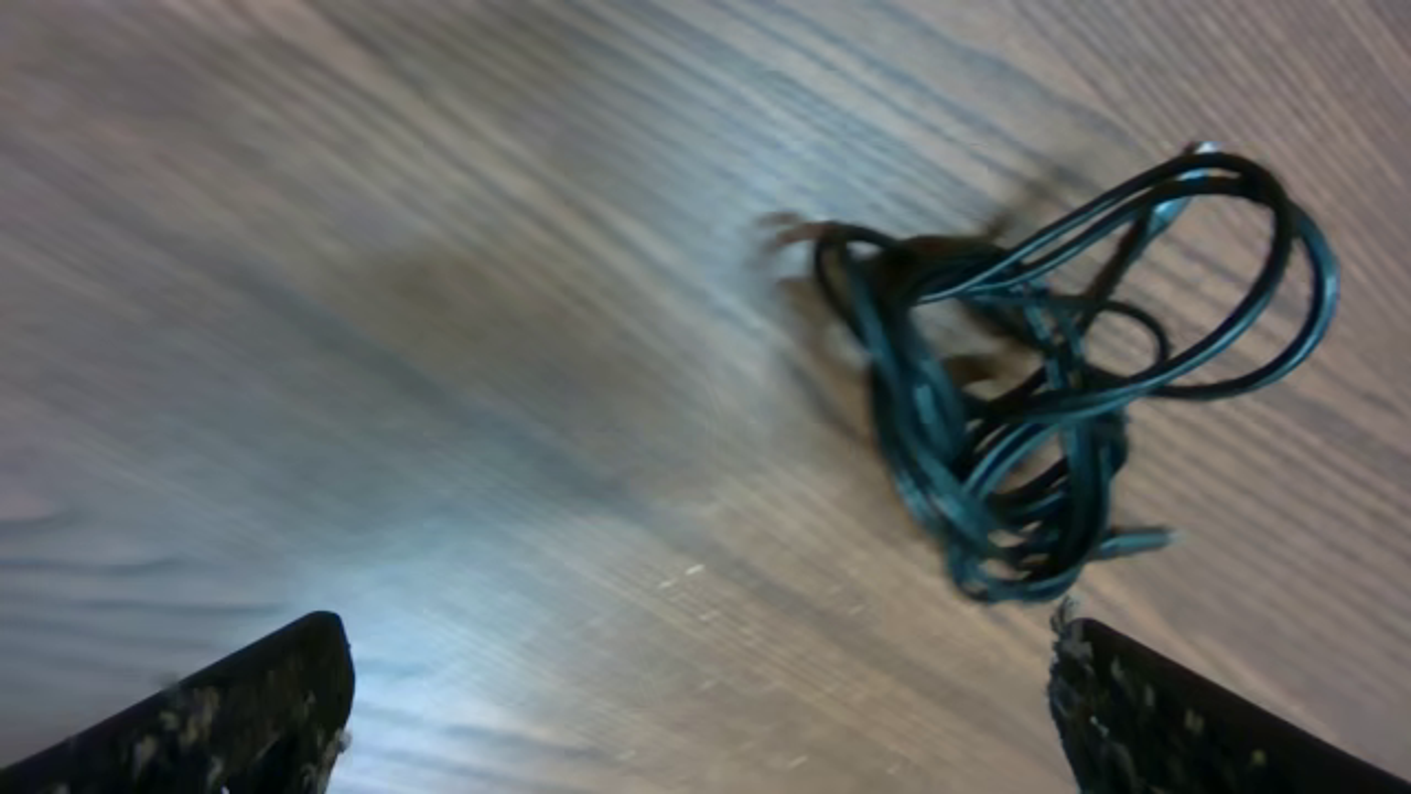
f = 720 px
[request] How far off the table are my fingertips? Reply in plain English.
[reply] The drop is 14.2 cm.
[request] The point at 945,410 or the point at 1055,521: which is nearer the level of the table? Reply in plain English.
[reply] The point at 1055,521 is lower.
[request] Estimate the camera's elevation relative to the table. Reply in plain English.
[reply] The camera is at 22.3 cm.
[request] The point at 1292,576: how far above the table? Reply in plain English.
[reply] Its height is 0.0 cm.
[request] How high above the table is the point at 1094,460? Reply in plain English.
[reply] It's 3.7 cm up.
